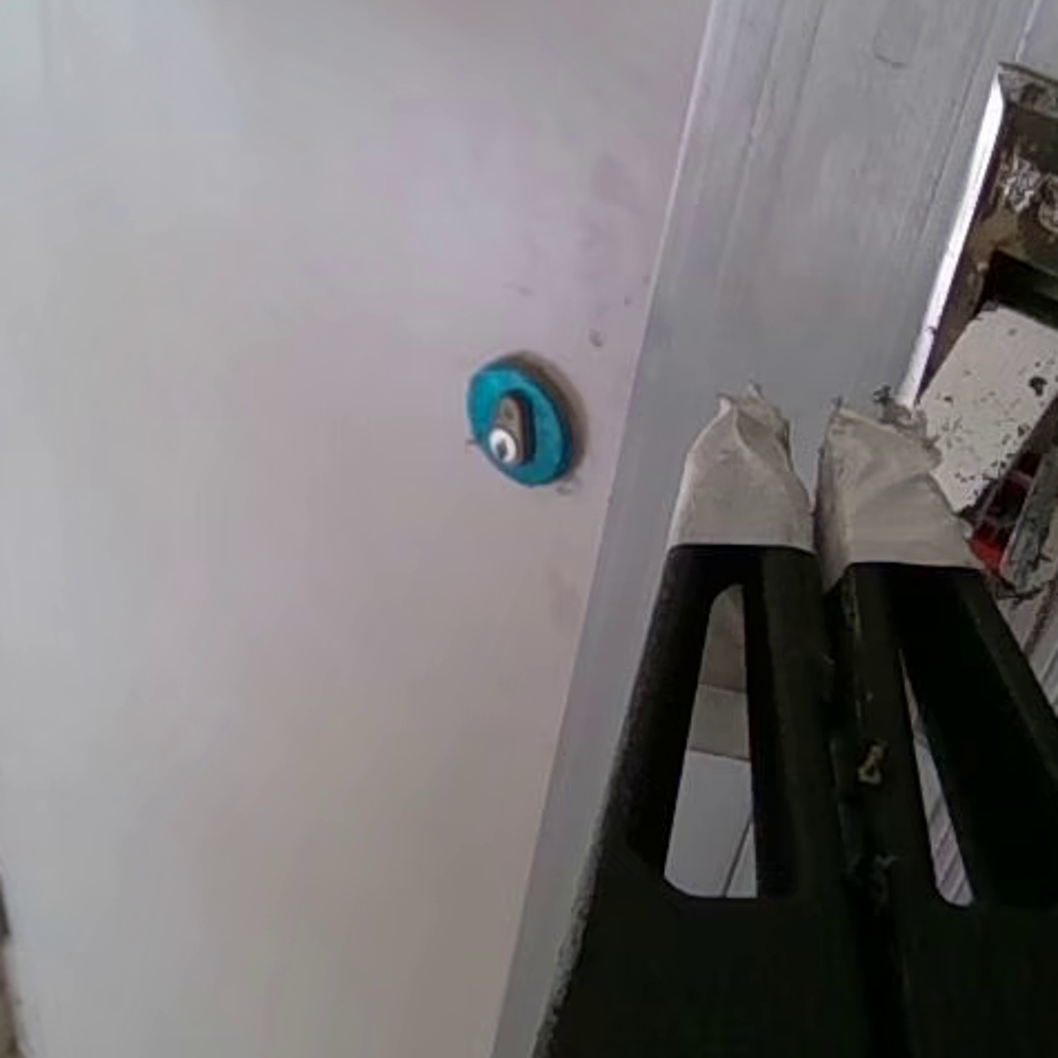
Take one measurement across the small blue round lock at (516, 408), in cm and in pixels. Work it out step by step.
Actual size ~ 5.2 cm
Endpoints: (505, 358), (533, 486)
Size in pixels = sqrt((533 - 505)**2 + (486 - 358)**2) = 131 px
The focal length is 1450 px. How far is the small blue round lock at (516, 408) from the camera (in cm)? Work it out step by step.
Depth = focal length * actual size / size in pixels = 1450 * 5.2 / 131 = 57.6 cm
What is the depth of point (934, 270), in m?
0.197
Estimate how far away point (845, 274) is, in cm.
20.6
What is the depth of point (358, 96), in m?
0.553
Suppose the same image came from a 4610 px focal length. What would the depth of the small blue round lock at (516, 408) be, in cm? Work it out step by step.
Depth = focal length * actual size / size in pixels = 4610 * 5.2 / 131 = 183.0 cm
